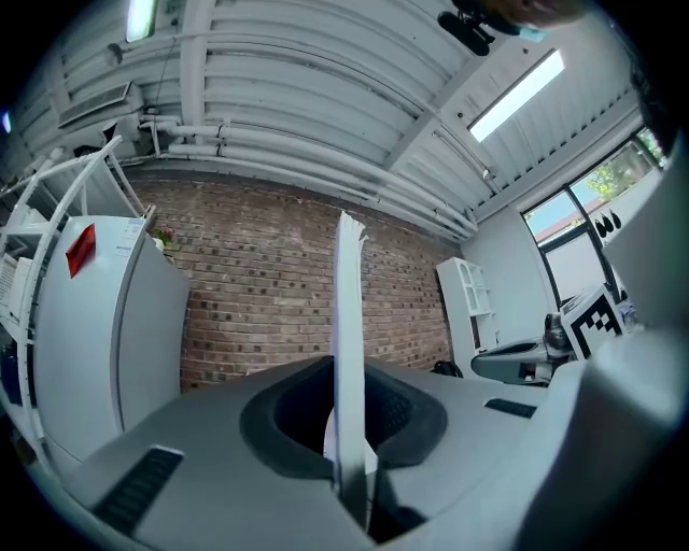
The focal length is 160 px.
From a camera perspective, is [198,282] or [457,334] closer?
[198,282]

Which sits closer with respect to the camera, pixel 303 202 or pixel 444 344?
pixel 303 202

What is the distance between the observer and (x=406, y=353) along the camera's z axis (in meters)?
1.26

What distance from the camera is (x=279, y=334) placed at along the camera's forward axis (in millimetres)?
923

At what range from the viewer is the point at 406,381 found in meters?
0.07

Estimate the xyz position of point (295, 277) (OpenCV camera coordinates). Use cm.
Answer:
(-33.0, 0.9, 109.7)

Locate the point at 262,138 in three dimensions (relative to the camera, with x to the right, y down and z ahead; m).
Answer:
(-0.581, -0.988, 0.886)

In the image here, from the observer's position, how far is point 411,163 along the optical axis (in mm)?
1538

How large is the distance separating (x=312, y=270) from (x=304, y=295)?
0.649 feet

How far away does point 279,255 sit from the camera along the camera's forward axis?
1097 mm

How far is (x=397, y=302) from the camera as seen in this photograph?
55.49 inches

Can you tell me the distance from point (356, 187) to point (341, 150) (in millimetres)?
440

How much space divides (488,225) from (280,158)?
3.06 metres

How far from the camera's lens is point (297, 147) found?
3.316ft

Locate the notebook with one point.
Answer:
(347,323)

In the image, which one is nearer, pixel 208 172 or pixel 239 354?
pixel 239 354

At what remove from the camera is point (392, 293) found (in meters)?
1.42

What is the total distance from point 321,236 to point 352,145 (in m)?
1.01
